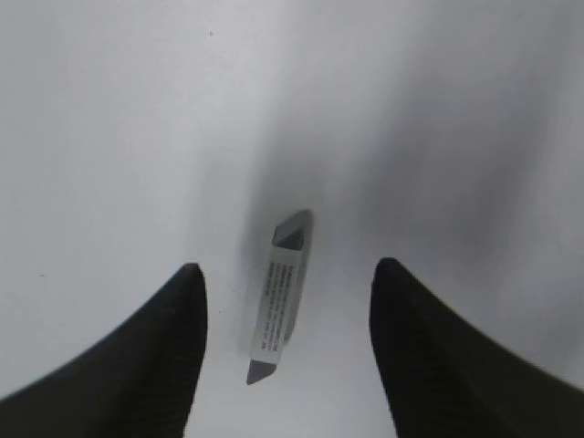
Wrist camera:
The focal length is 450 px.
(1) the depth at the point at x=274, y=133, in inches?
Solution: approx. 5.5 in
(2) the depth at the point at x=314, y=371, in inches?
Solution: approx. 6.9 in
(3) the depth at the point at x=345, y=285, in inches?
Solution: approx. 6.2 in
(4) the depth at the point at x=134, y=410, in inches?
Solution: approx. 2.6 in
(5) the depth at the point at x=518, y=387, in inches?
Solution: approx. 2.6 in
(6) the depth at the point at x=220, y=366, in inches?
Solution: approx. 6.9 in
